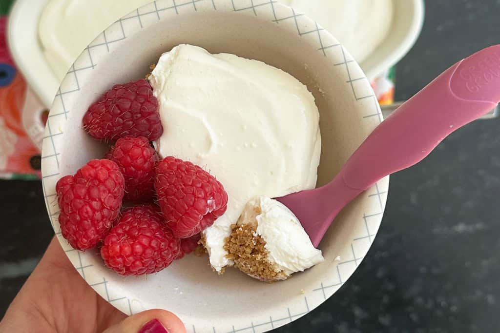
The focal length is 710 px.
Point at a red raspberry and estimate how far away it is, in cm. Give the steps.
Position in the image: (89, 202)
Opposite edges: (73, 247), (105, 159)
Size in pixels = √((105 - 73)² + (247 - 159)²) = 94 px
Real size ≈ 2.6 cm
Distance from the camera = focal length · real size / size in pixels = 710 · 2.6 / 94 = 19.6 cm
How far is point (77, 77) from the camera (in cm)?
20.5
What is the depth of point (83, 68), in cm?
20.6
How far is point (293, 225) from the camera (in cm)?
21.1
